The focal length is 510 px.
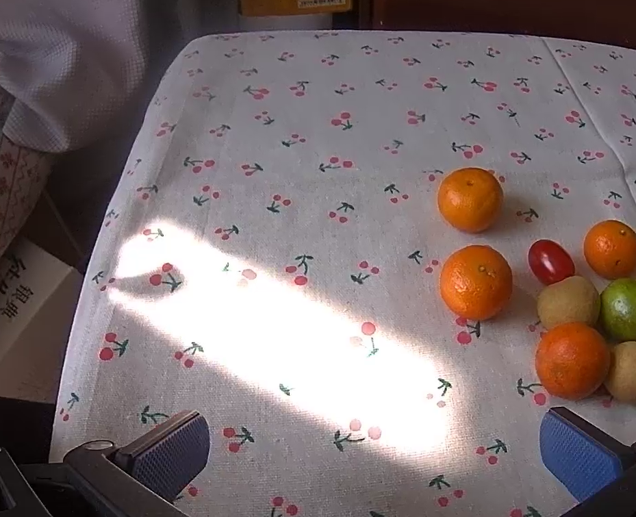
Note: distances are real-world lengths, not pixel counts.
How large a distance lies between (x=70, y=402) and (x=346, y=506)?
0.12 meters

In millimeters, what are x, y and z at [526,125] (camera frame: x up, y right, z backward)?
(88, 132, -302)

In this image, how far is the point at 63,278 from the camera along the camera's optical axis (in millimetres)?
411

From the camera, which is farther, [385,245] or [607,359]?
[385,245]

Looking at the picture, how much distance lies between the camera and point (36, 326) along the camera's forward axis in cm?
38.9

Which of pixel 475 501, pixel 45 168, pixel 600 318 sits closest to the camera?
pixel 475 501

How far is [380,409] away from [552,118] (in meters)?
0.23

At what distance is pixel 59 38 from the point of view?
0.41m

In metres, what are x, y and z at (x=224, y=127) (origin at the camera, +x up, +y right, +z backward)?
(0.081, -0.059, -0.309)

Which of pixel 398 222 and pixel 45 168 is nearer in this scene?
pixel 398 222

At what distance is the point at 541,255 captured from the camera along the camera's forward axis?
0.22 metres

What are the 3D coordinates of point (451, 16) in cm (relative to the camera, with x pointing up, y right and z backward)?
(21.2, 11.0, -39.8)

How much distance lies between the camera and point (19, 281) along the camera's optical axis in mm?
404

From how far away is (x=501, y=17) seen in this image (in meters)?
0.39

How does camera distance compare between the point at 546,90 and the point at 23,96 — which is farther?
the point at 23,96

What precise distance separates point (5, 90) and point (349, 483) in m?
0.47

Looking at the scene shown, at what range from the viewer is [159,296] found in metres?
0.23

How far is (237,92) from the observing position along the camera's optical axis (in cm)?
33.2

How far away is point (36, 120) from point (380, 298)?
387 mm

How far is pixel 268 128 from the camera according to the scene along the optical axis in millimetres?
306

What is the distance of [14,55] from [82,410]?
393 mm

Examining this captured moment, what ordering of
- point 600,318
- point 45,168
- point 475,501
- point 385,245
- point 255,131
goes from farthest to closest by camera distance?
point 45,168, point 255,131, point 385,245, point 600,318, point 475,501

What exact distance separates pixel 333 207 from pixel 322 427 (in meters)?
0.12
